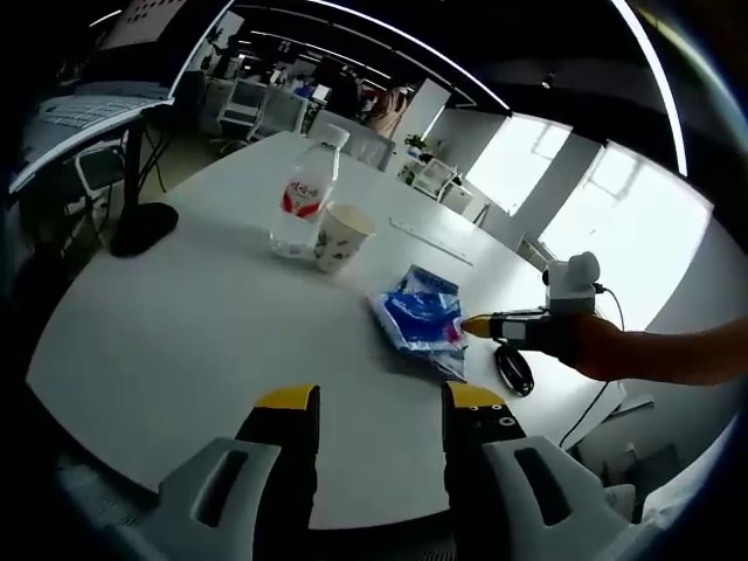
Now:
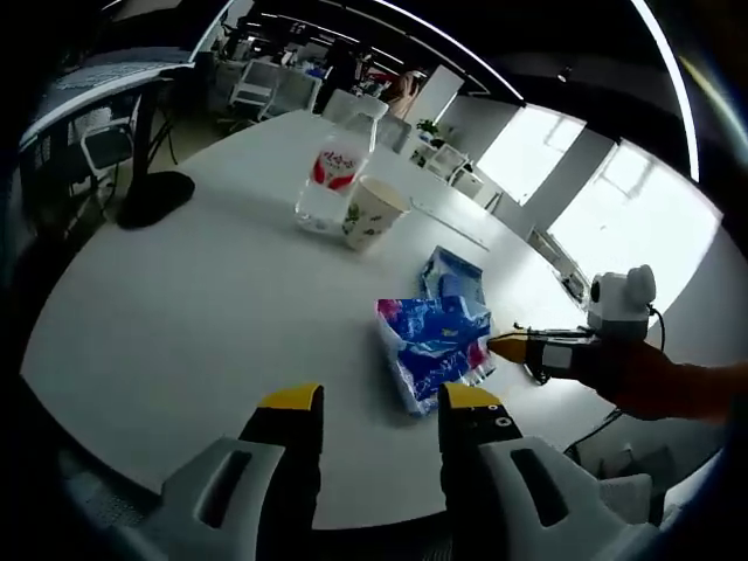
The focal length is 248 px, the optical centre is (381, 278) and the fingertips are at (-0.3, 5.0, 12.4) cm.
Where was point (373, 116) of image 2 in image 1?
[335, 144]
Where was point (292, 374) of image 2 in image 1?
[271, 384]
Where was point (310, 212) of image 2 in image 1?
[282, 239]
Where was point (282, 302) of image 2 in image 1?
[257, 322]
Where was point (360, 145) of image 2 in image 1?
[324, 174]
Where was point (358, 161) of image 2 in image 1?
[322, 190]
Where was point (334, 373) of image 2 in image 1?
[318, 378]
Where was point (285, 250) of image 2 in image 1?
[262, 275]
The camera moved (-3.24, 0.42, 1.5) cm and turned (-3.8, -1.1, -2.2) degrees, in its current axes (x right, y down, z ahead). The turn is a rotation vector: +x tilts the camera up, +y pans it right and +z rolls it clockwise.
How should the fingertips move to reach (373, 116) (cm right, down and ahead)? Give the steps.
In image 1: (335, 144)
Lens distortion: too large to triangulate
Depth by eye ≈ 21.8 cm
Right of the camera ≈ -0.8 cm
Down from the camera ≈ -16.9 cm
From the fingertips = (right, down, depth) − fingertips = (-0.8, -16.9, 21.8) − (-0.3, 5.0, 12.4) = (-0.5, -21.9, 9.4) cm
Would closing now pinch that exact spot? no
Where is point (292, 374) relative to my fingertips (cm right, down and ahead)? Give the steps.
In image 1: (271, 384)
Lens distortion: too large to triangulate
Depth by eye ≈ 16.3 cm
Right of the camera ≈ -6.5 cm
Down from the camera ≈ 7.0 cm
From the fingertips = (right, down, depth) − fingertips = (-6.5, 7.0, 16.3) − (-0.3, 5.0, 12.4) = (-6.2, 2.0, 3.9) cm
Would closing now pinch that exact spot? no
